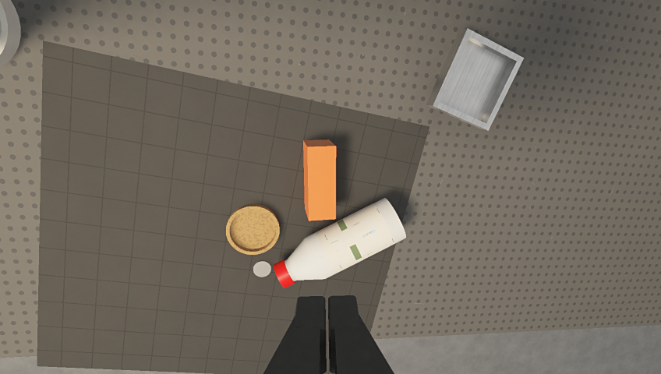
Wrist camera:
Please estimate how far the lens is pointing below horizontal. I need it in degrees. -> 71°
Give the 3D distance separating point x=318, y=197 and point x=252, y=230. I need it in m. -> 0.095 metres
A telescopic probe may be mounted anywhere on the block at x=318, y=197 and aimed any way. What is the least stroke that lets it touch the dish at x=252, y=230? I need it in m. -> 0.034 metres
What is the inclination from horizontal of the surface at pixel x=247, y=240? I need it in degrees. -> 0°
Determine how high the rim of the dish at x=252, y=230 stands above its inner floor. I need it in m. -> 0.007 metres
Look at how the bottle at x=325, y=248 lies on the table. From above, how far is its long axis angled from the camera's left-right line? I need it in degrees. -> 25°
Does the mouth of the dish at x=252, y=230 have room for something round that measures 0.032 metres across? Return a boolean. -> true
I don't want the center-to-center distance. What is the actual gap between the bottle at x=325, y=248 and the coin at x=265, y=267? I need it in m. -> 0.013 metres
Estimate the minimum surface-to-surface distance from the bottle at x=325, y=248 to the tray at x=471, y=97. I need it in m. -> 0.115 metres
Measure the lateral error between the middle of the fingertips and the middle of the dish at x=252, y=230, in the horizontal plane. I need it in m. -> 0.091 metres
